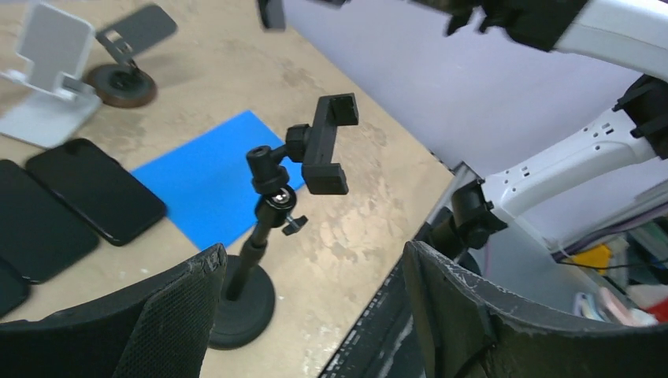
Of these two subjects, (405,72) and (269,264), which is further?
(405,72)

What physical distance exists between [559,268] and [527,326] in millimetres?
856

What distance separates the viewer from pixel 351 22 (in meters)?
0.825

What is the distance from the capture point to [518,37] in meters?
0.286

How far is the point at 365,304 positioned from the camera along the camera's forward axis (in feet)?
1.620

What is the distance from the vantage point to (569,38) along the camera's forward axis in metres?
0.294

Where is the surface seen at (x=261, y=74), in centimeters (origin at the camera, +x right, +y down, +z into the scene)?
(-15.8, -23.9, 68.5)

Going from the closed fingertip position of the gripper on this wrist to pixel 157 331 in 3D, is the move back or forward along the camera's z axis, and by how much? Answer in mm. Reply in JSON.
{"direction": "back", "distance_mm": 58}

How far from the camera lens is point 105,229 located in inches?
15.02

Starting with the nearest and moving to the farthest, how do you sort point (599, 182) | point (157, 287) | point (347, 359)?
point (157, 287) < point (347, 359) < point (599, 182)

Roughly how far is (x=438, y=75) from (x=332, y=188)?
66.3cm

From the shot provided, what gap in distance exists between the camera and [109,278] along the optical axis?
364 mm

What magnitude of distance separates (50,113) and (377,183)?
50.8cm

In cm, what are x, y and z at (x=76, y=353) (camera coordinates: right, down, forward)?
(-4.9, 3.0, 6.2)

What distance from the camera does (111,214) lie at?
0.393 meters

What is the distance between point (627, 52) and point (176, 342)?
16.31 inches

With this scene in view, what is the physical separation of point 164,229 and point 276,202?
25.0 cm

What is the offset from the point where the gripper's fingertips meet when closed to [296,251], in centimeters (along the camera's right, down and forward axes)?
(-5.4, 6.1, 34.3)

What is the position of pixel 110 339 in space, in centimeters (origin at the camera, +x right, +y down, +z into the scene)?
(-4.9, 3.1, 7.1)

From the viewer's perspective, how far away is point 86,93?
46.0 cm

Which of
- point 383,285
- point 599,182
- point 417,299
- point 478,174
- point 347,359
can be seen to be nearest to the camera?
point 417,299

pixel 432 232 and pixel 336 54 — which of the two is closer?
pixel 432 232

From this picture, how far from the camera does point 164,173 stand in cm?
46.3

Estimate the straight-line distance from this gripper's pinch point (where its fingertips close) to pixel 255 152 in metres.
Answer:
0.113

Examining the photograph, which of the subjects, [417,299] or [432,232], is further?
[432,232]

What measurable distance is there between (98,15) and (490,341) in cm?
74.9

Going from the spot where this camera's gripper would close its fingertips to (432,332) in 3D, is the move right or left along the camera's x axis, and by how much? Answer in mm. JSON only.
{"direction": "right", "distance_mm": 41}
